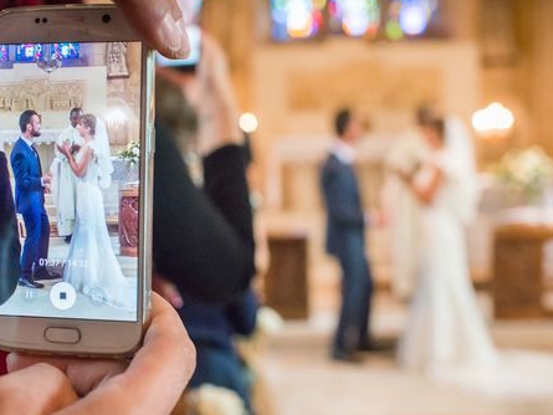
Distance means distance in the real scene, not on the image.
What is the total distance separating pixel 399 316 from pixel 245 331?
493cm

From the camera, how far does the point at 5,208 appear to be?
0.42 m

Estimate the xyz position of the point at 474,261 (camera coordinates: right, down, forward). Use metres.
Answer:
(1.97, 0.54, 7.40)

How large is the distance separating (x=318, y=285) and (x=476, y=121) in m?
3.97

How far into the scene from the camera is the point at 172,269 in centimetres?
64

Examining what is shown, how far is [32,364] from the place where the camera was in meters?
0.40

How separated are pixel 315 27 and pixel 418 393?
7.20m

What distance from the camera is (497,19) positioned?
10648mm

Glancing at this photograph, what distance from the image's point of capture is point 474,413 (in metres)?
3.72

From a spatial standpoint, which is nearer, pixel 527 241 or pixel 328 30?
pixel 527 241

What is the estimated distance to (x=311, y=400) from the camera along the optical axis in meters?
3.92

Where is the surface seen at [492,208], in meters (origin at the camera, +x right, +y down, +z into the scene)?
(2.21, 0.01, 7.64)

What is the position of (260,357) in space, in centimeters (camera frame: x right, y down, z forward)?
(-10, 97, 471)

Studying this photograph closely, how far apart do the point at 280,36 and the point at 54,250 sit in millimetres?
10329

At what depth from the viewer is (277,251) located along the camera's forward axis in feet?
19.0

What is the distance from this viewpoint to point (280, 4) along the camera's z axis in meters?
10.5

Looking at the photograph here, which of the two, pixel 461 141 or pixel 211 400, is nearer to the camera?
pixel 211 400

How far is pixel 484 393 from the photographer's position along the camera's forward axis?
4.07 m

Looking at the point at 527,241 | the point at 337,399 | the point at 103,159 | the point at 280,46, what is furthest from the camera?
the point at 280,46

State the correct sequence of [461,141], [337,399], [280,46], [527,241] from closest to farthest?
[337,399]
[461,141]
[527,241]
[280,46]

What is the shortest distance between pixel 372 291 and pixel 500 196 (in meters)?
3.16

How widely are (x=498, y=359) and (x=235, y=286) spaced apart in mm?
4422

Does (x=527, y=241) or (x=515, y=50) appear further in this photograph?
(x=515, y=50)
